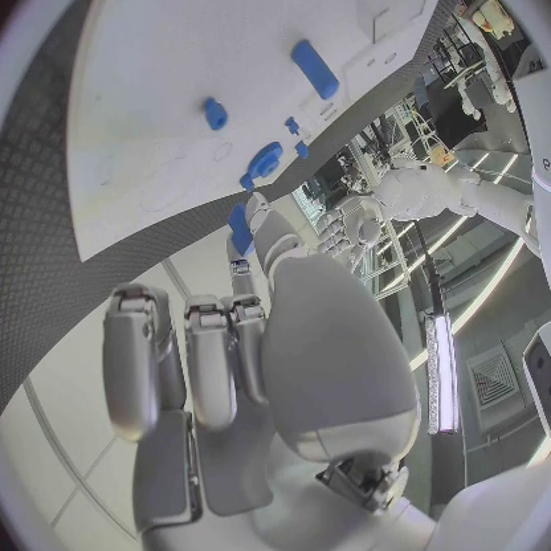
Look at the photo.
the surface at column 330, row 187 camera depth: 74.0 inches.
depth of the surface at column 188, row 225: 11.3 inches.
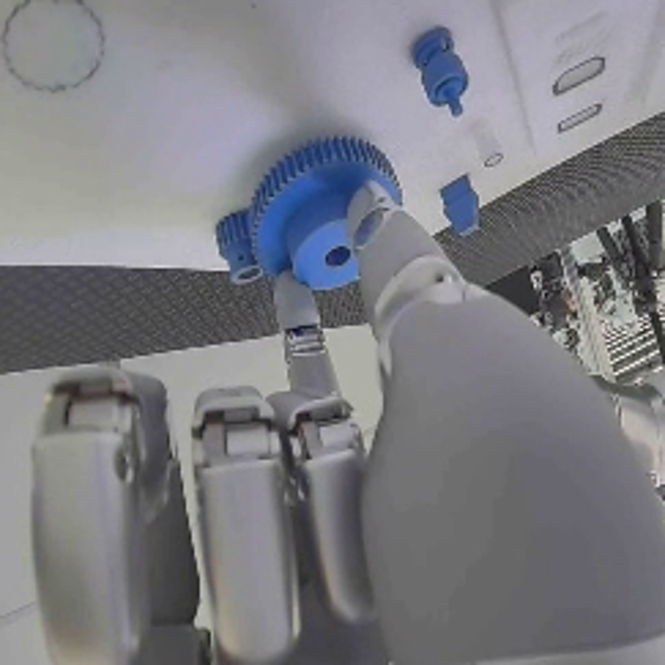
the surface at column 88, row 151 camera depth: 3.7 inches.
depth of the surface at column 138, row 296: 8.1 inches.
